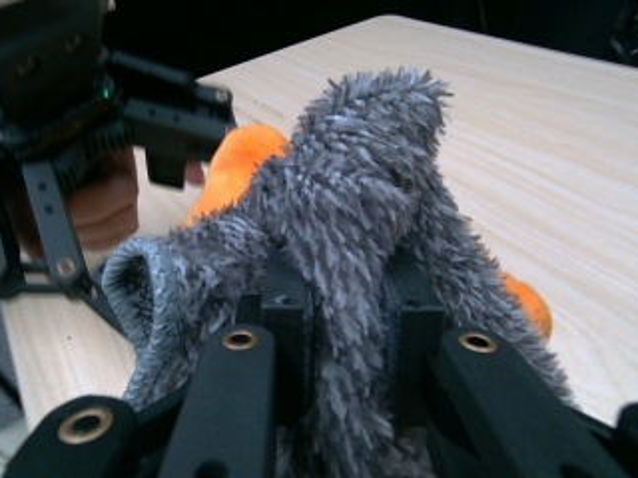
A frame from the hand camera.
Q1. How far would I have to move to get from the point at (629, 249) to the point at (379, 317) in a straight line? I need it in mm.
A1. 265

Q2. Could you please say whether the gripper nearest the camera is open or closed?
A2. Mostly closed, gripping something

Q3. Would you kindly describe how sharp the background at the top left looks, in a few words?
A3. Dark and somewhat blurry

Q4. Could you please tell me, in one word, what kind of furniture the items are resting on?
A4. Table

Q5. Which is the more distant of the point at (50, 180) and the fuzzy grey cloth at (347, 230)?
A5. point at (50, 180)

